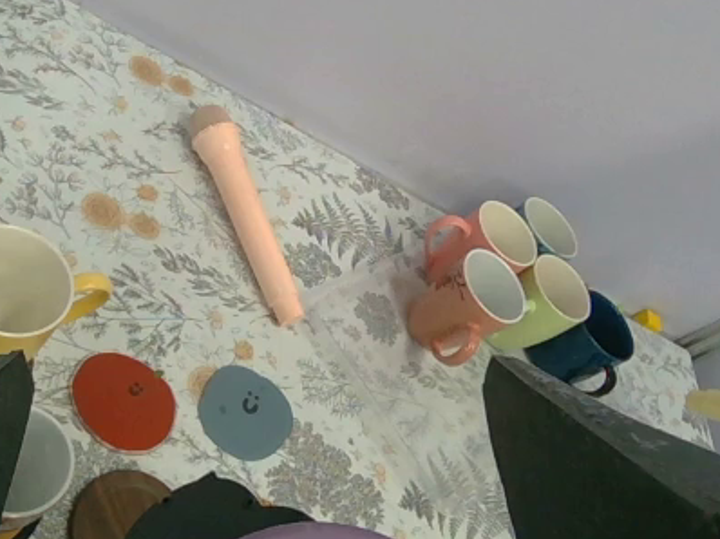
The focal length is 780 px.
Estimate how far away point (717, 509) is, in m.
0.07
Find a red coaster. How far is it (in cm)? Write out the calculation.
Pixel: (120, 393)
Edge pixels: (83, 363), (161, 441)
Size in the image = sqrt((161 - 83)**2 + (441 - 363)**2) = 110 px
Real size ~ 8.5 cm
Depth = focal length * real size / size in the image = 780 * 8.5 / 110 = 60.3 cm
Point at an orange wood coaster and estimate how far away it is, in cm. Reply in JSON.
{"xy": [116, 500], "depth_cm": 55.5}
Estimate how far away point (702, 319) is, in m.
1.11
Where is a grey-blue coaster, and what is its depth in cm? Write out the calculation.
Pixel: (243, 406)
Edge pixels: (204, 387), (284, 440)
Size in the image = sqrt((284 - 204)**2 + (440 - 387)**2) = 96 px
Real size ~ 8.3 cm
Depth = focal length * real size / size in the image = 780 * 8.3 / 96 = 67.4 cm
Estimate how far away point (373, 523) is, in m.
0.67
